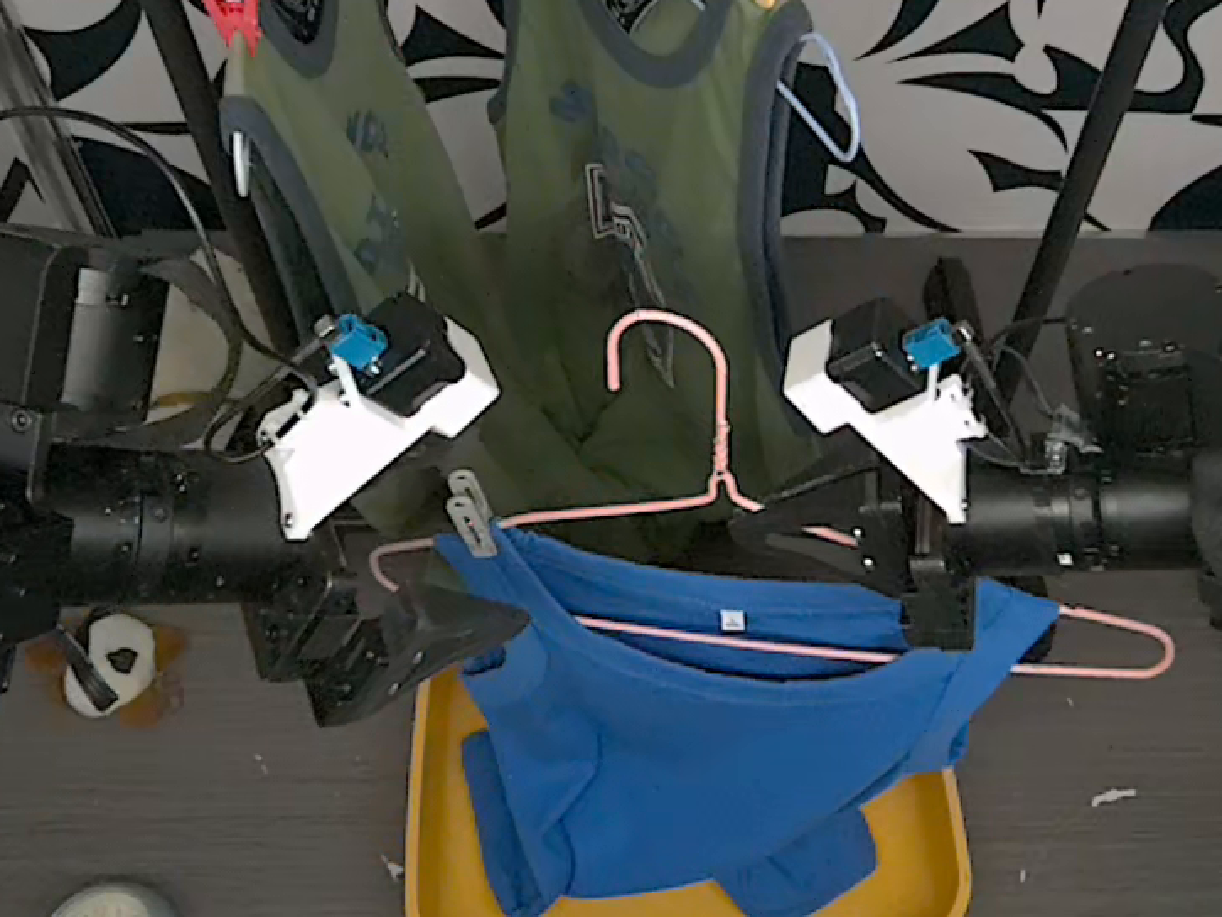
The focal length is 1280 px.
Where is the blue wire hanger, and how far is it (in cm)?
(820, 85), 115.8 cm
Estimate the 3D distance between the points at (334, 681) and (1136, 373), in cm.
30.9
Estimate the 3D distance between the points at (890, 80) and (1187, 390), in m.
0.743
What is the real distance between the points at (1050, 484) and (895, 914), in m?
0.476
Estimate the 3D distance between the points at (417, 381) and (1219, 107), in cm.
97.8
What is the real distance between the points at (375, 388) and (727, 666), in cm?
33.3
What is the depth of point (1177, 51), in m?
1.126
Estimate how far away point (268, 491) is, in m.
0.464
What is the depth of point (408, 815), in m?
0.815
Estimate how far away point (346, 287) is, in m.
0.674
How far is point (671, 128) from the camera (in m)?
0.715
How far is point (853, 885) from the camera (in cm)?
84.2
